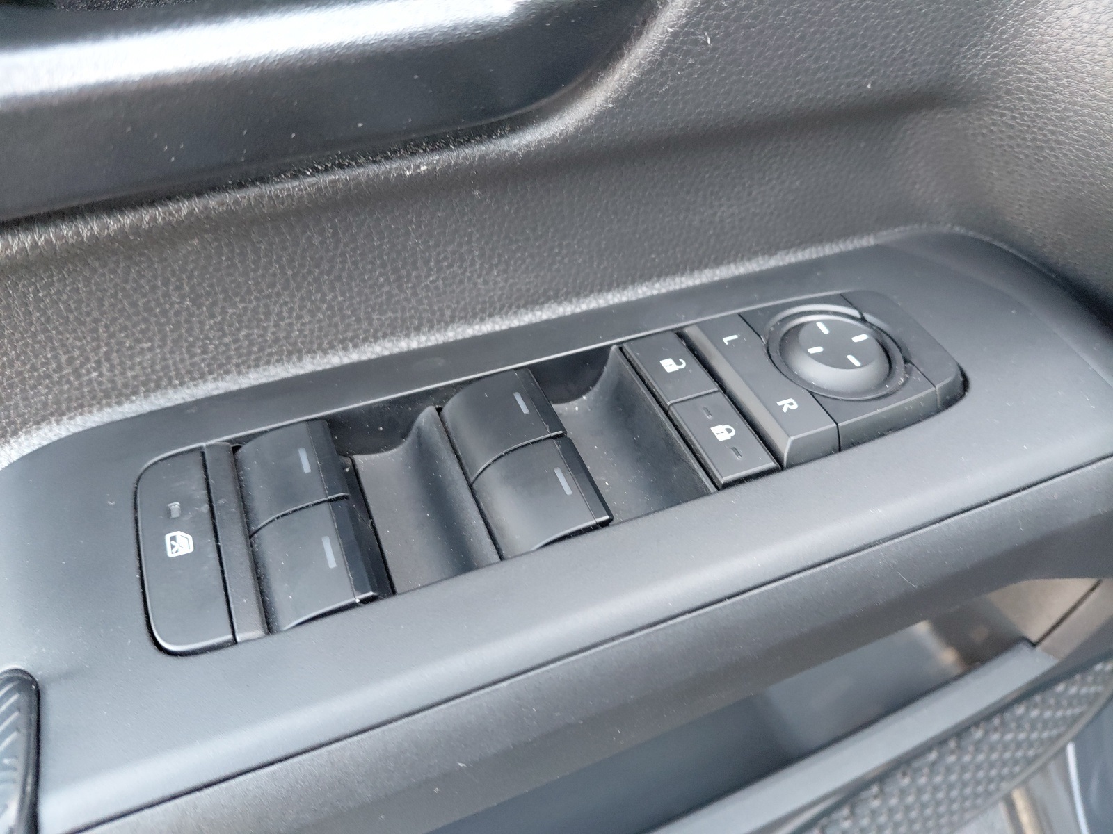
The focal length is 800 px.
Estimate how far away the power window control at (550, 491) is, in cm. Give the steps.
Edge pixels: (483, 514), (586, 472)
Physical span ≈ 2.4 cm
Apparent span = √((586 - 483)² + (514 - 472)²) = 111 px
Distance = focal length · physical span / apparent span = 800 · 2.4 / 111 = 17.3 cm
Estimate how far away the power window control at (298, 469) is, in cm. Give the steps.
Edge pixels: (241, 489), (338, 454)
Physical span ≈ 2.2 cm
Apparent span = √((338 - 241)² + (489 - 454)²) = 103 px
Distance = focal length · physical span / apparent span = 800 · 2.2 / 103 = 17.1 cm
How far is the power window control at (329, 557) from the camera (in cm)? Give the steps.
Edge pixels: (259, 582), (376, 541)
Physical span ≈ 2.5 cm
Apparent span = √((376 - 259)² + (582 - 541)²) = 124 px
Distance = focal length · physical span / apparent span = 800 · 2.5 / 124 = 16.1 cm
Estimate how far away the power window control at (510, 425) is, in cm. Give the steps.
Edge pixels: (452, 443), (544, 394)
Physical span ≈ 2.5 cm
Apparent span = √((544 - 452)² + (443 - 394)²) = 104 px
Distance = focal length · physical span / apparent span = 800 · 2.5 / 104 = 19.2 cm
